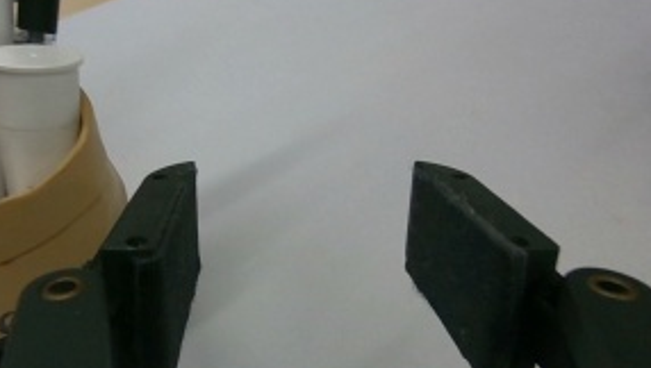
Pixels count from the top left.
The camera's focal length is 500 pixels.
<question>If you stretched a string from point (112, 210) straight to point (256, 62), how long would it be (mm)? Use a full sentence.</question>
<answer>The real-world distance between point (112, 210) and point (256, 62) is approximately 157 mm.</answer>
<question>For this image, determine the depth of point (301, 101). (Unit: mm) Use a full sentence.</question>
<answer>Seen from the camera, point (301, 101) lies at a depth of 262 mm.</answer>
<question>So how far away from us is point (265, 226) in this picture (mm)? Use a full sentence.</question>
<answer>Point (265, 226) has a depth from the camera of 209 mm.</answer>
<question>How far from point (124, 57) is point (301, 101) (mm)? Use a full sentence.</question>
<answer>In the real scene, point (301, 101) and point (124, 57) are separated by 119 mm, point to point.</answer>
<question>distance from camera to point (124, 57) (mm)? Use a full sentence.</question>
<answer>The camera depth at point (124, 57) is 289 mm.</answer>
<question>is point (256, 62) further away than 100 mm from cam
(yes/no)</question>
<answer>yes</answer>
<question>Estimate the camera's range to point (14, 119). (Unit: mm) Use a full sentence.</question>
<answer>From where the picture was taken, point (14, 119) is about 125 mm away.</answer>
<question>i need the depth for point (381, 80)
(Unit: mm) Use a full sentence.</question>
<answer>Measured from the camera, point (381, 80) is 274 mm away.</answer>
